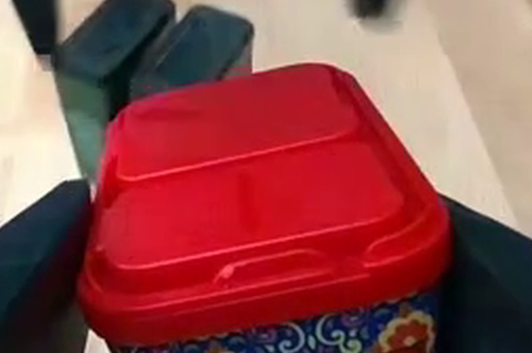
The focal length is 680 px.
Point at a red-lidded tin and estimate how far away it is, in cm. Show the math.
Location: (263, 276)
Endpoints: (80, 268), (446, 268)
Span in the image = 446 - 80 = 366 px
Actual span ≈ 4.4 cm
Distance = focal length × actual span / span in the image = 680 × 4.4 / 366 = 8.2 cm
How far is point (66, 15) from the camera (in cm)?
41.8
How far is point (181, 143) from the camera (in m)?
0.10
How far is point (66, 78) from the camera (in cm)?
27.9
